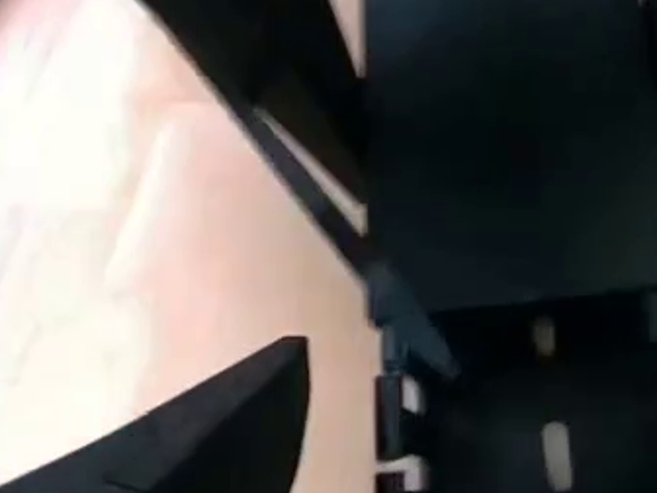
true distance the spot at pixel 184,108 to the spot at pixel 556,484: 14.5 centimetres
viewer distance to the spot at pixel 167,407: 8.2 centimetres
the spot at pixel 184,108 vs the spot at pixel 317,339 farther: the spot at pixel 184,108
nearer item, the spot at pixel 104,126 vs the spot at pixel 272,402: the spot at pixel 272,402
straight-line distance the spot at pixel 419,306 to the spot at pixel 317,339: 6.2 centimetres
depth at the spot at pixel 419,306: 9.3 centimetres
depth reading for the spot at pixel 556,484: 10.0 centimetres
